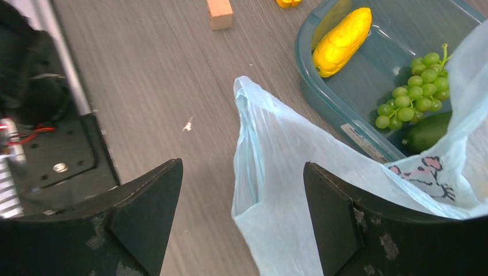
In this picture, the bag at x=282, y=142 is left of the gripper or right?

The answer is right.

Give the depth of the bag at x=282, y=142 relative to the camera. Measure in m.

Roughly 0.235 m from the viewpoint.

